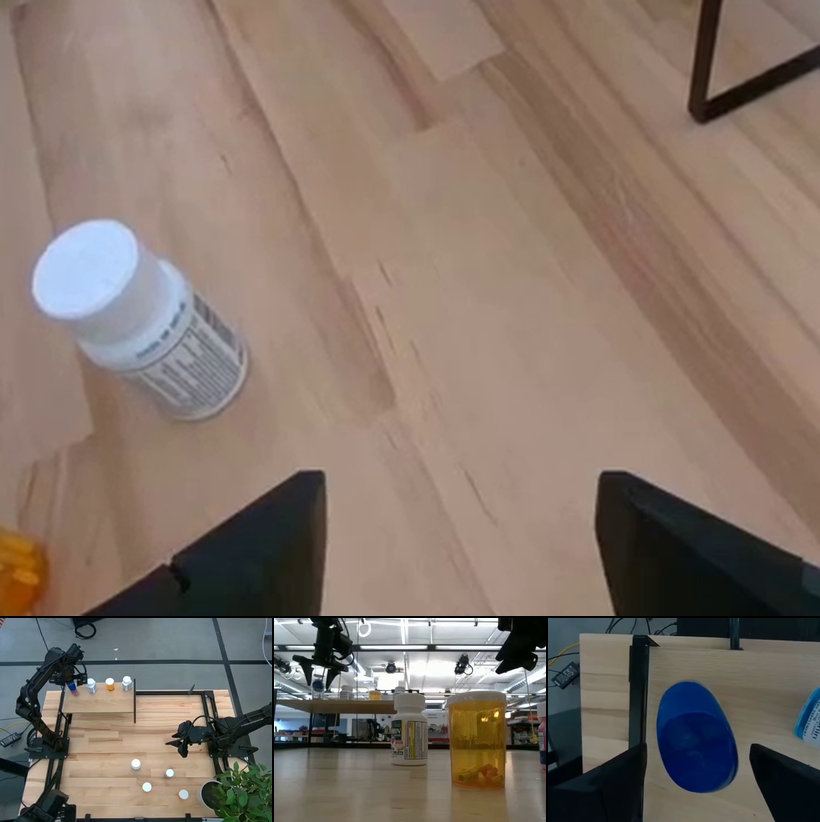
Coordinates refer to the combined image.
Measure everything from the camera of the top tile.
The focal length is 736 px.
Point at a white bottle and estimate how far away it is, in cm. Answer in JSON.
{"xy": [138, 322], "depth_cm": 27.6}
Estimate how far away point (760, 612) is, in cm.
6.6
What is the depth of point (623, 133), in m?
0.354
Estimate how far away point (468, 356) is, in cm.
32.3
